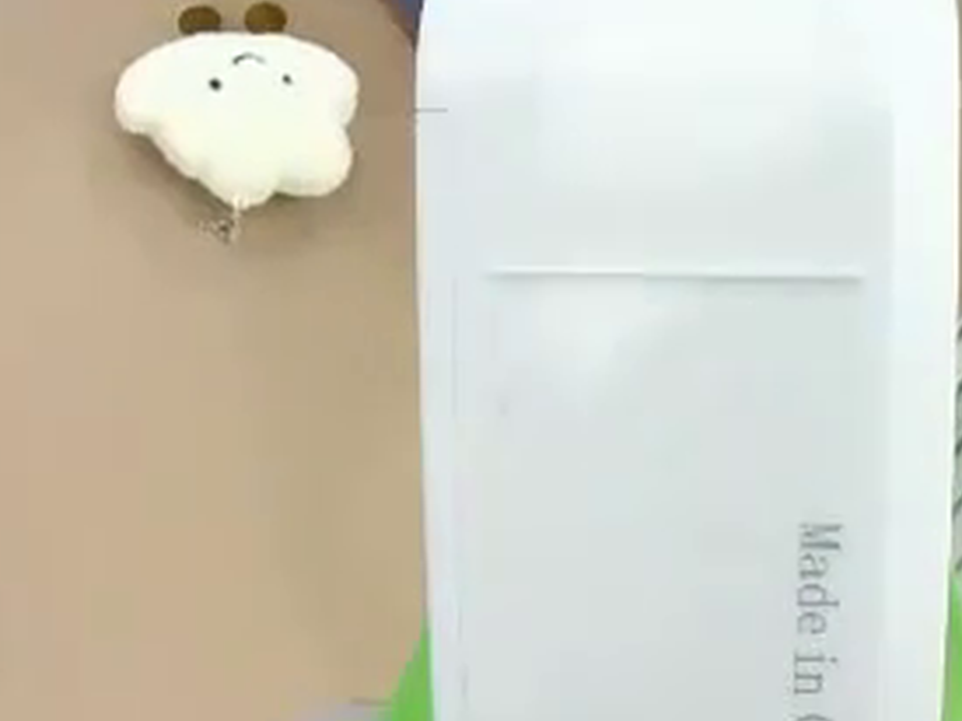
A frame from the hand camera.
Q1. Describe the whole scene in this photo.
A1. A white, puffy toy with a simple face lies upside down on a tan surface at the upper left. A large, smooth white object with printed lettering fills much of the right side. Bits of bright green show near the bottom on either side of it.

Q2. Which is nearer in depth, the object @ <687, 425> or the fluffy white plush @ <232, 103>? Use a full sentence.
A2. Of the object @ <687, 425> and the fluffy white plush @ <232, 103>, nearest the camera position is the object @ <687, 425>.

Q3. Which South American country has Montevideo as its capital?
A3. Montevideo is the capital of Uruguay.

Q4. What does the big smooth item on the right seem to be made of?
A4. Plastic

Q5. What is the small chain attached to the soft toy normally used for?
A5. Hanging it from keys or a bag

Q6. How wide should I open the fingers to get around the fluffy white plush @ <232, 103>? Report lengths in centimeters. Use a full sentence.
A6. Side to side, the width of the fluffy white plush @ <232, 103> is about 9.4 centimeters.

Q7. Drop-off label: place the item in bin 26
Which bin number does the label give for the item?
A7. Bin 26

